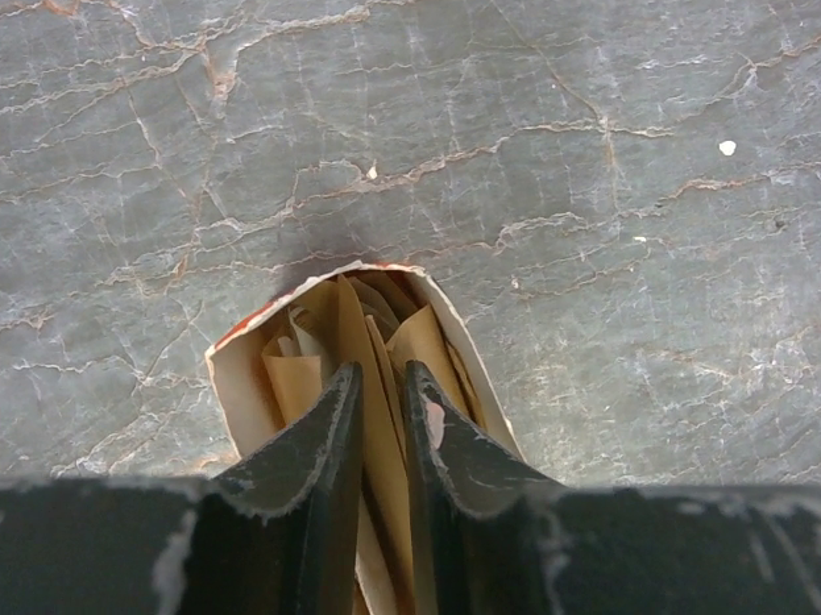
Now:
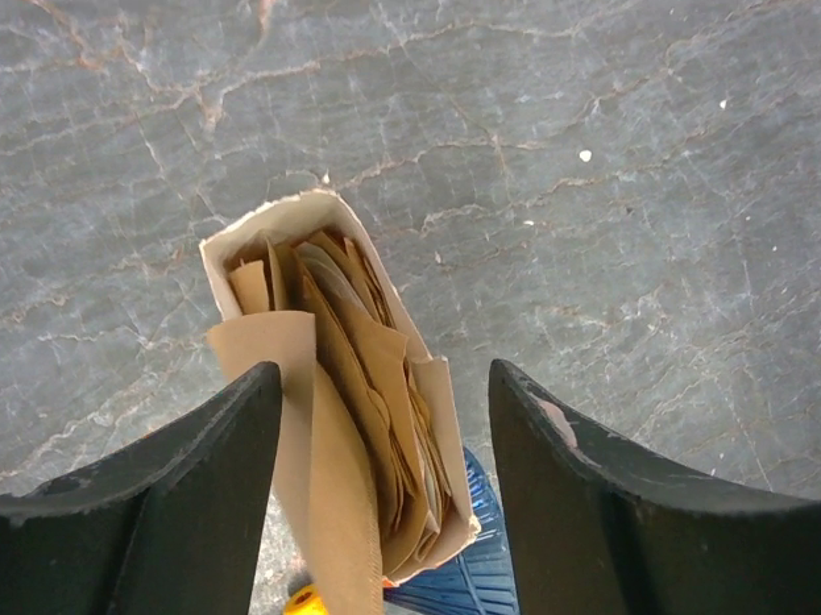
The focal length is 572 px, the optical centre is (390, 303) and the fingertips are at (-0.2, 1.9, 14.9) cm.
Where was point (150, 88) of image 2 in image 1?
[141, 43]
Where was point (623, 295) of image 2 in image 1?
[757, 338]
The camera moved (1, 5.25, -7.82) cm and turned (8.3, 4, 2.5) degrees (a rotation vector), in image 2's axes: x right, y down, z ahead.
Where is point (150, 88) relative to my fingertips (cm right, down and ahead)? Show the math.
Same point in image 1: (141, 43)
Lens distortion: small
Without the rotation = (141, 43) rotated by (-8.3, -4, -2.5) degrees = (97, 142)
Parallax in y = 142 − 88 = 54 px
Pixels from centre = 142 − 303 = -161 px
Depth = (focal length × move down − pixels from centre × move ahead) ÷ parallax = (572 × 5.25 − (-161) × (-7.82)) ÷ 54 = (3003 − 1259.02) ÷ 54 = 1743.98 ÷ 54 = 32.3 cm
Right of the camera = (x − centre x) × depth ÷ focal length = (150 − 390) × 32.3 ÷ 572 = -13.6 cm
Down from the camera = (y − centre y) × depth ÷ focal length = (88 − 303) × 32.3 ÷ 572 = -12.1 cm
Offset = (right, down, depth) − fingertips = (-13.6, -12.1, 32.3) − (-0.2, 1.9, 14.9) = (-13.4, -14.0, 17.4) cm
Between the fingers? no
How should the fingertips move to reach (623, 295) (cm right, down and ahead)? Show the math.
Same point in image 1: (757, 338)
Lens distortion: small
Without the rotation = (757, 338) rotated by (-8.3, -4, -2.5) degrees = (711, 404)
Parallax in y = 404 − 295 = 109 px
Pixels from centre = 404 − 303 = 101 px
Depth = (focal length × move down − pixels from centre × move ahead) ÷ parallax = (572 × 5.25 − 101 × (-7.82)) ÷ 109 = (3003 − (-789.82)) ÷ 109 = 3792.82 ÷ 109 = 34.8 cm
Right of the camera = (x − centre x) × depth ÷ focal length = (623 − 390) × 34.8 ÷ 572 = 14.2 cm
Down from the camera = (y − centre y) × depth ÷ focal length = (295 − 303) × 34.8 ÷ 572 = -0.5 cm
Offset = (right, down, depth) − fingertips = (14.2, -0.5, 34.8) − (-0.2, 1.9, 14.9) = (14.4, -2.4, 19.9) cm
Between the fingers? no
